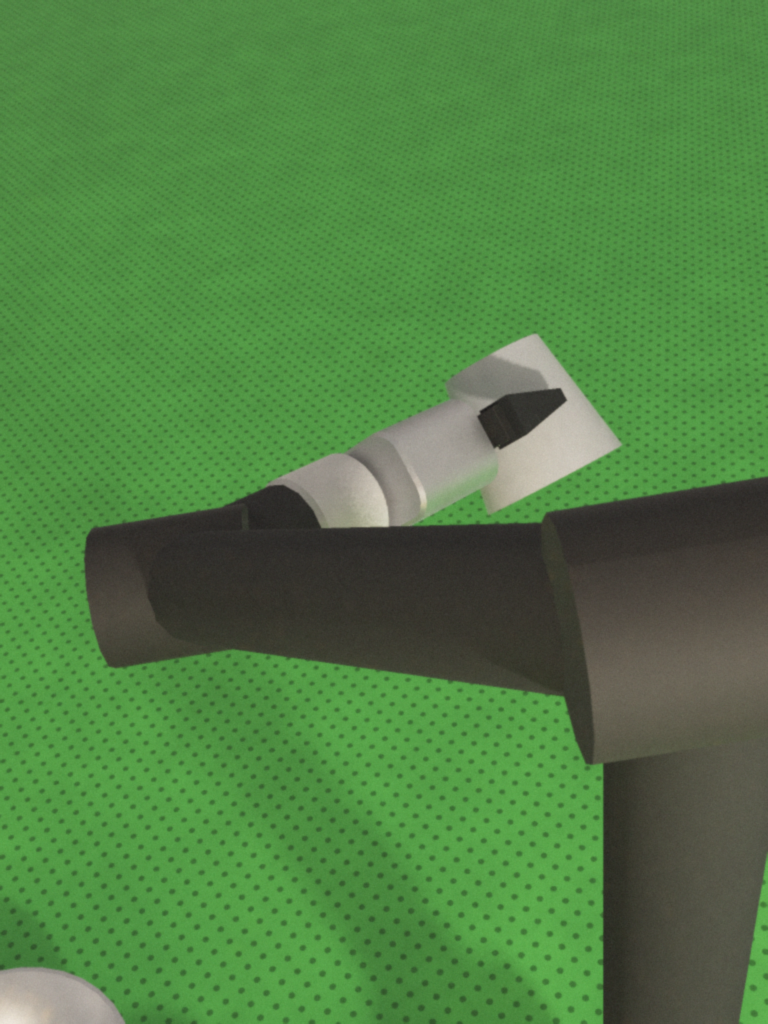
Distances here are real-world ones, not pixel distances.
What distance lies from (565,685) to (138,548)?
283 millimetres

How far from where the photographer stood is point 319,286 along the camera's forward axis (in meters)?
1.632

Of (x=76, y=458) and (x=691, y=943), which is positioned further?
(x=76, y=458)

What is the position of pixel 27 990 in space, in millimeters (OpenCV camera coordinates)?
(-242, 325, 905)

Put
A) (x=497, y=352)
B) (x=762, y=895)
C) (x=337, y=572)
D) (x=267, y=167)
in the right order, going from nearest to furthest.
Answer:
1. (x=337, y=572)
2. (x=497, y=352)
3. (x=762, y=895)
4. (x=267, y=167)

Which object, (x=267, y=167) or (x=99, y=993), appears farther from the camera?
(x=267, y=167)

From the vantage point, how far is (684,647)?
313 millimetres

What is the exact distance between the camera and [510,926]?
946mm

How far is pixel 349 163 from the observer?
6.138ft

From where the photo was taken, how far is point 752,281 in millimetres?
1523

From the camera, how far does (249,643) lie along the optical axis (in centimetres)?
52.8

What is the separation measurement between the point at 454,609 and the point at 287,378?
1.119m

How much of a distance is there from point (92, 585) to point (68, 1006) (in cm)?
44.1

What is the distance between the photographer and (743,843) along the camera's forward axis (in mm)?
383

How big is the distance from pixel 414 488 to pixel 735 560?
0.347 m

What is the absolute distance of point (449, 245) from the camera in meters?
1.668

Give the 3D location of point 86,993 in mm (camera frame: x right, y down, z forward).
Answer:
(-198, 320, 887)
